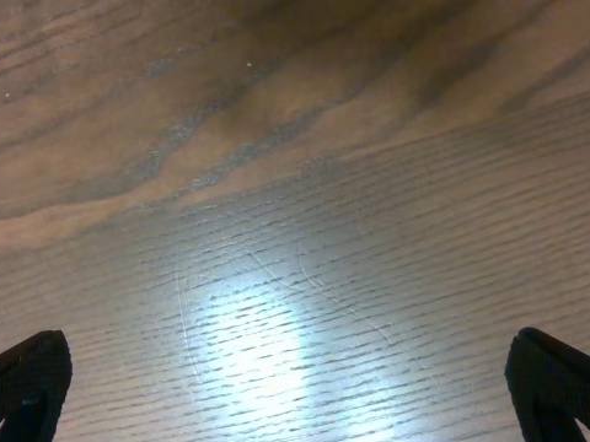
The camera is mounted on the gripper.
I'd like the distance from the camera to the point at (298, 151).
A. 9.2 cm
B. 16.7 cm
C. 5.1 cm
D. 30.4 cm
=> B
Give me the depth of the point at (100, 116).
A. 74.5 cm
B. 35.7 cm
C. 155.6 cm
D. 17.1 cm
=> D
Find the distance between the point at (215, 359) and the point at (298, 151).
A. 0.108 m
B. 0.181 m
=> A
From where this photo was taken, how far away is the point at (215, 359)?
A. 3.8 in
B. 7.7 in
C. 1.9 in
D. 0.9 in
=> B
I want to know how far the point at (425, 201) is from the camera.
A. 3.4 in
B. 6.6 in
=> B
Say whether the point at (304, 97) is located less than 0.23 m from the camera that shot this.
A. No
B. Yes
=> B
